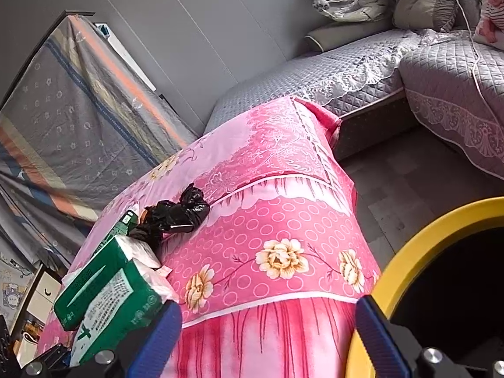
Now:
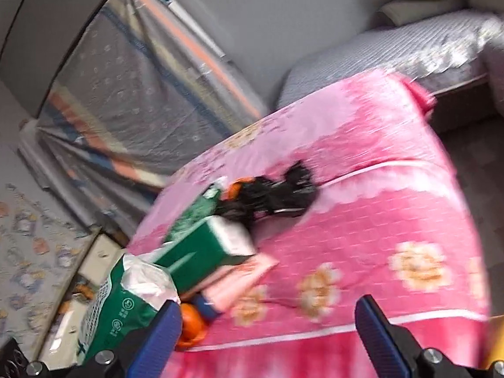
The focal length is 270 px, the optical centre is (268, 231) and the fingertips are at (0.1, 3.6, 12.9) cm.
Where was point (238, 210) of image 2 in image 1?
[141, 229]
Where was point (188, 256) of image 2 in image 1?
[100, 270]
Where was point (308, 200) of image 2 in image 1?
[200, 217]
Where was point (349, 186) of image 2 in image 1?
[233, 202]
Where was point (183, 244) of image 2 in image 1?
[96, 260]
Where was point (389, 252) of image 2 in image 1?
[256, 250]
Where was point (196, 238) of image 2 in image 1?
[105, 254]
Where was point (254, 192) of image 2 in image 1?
[158, 214]
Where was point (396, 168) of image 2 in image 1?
[274, 181]
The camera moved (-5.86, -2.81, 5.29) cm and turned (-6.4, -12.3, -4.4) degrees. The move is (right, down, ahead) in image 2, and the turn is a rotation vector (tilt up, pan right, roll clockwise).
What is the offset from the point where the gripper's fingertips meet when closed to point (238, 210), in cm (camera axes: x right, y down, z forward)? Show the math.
Match in image 1: (141, 229)
Lens distortion: too large to triangulate
Estimated depth ~ 34.7 cm
Right of the camera = (x - centre x) * depth / focal length = (238 - 268) * 34.7 / 270 = -3.9 cm
Down from the camera = (y - centre y) * depth / focal length = (210 - 231) * 34.7 / 270 = -2.7 cm
Offset = (right, down, depth) - fingertips = (-3.9, -2.7, 34.7) - (0.1, 3.6, 12.9) = (-4.0, -6.3, 21.8) cm
Would the fingertips close on that exact spot? no
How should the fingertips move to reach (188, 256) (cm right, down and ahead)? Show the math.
Match in image 1: (100, 270)
Lens distortion: too large to triangulate
Estimated depth ~ 27.4 cm
Right of the camera ~ -8.4 cm
Down from the camera ~ 2.6 cm
Offset = (right, down, depth) - fingertips = (-8.4, 2.6, 27.4) - (0.1, 3.6, 12.9) = (-8.5, -1.0, 14.5) cm
Would the fingertips close on that exact spot? no
